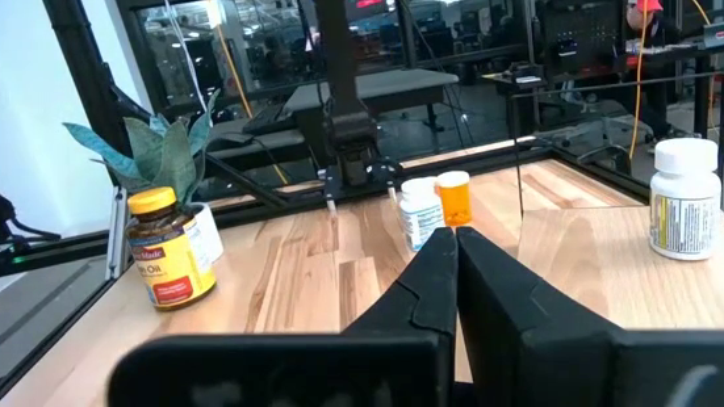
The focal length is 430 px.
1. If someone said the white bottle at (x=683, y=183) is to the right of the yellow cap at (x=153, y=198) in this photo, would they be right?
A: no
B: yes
B: yes
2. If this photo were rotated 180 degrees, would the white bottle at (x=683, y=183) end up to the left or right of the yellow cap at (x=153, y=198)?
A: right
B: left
B: left
